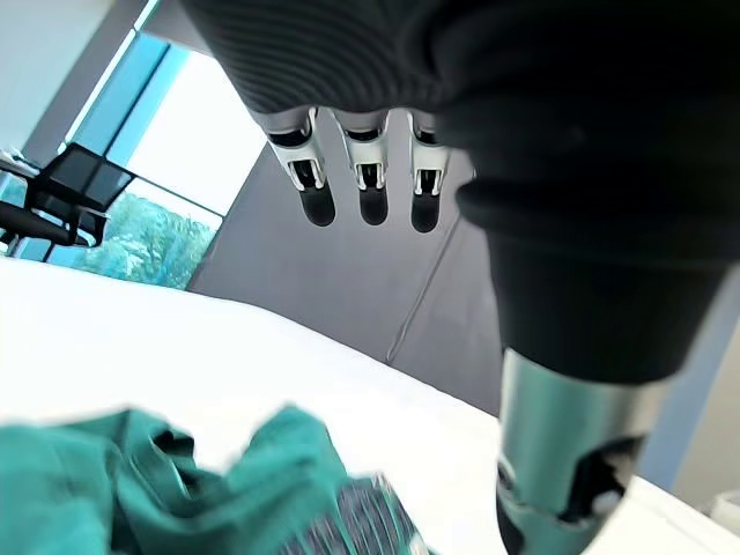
(1) I'd like the distance from the camera to the spot at x=322, y=178.
Solution: 16.7 centimetres
(2) Say the depth of the green shirt located at x=175, y=493.
Solution: 13.4 centimetres
(3) How far is the spot at x=75, y=501 from where the picture was taken?
Solution: 11.7 centimetres
